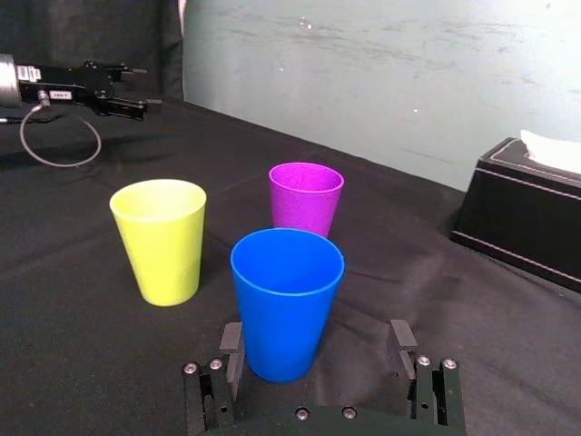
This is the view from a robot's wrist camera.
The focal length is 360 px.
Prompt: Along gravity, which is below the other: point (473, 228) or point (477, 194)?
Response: point (473, 228)

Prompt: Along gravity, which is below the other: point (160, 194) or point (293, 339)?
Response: point (293, 339)

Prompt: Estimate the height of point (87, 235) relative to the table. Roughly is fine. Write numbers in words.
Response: zero millimetres

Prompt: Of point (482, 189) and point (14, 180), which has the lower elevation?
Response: point (14, 180)

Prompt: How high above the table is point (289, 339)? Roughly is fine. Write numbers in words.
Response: forty-eight millimetres

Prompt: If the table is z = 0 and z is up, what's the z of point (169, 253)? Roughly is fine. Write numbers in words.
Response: fifty-five millimetres

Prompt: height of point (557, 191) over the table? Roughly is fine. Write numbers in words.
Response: eighty-five millimetres

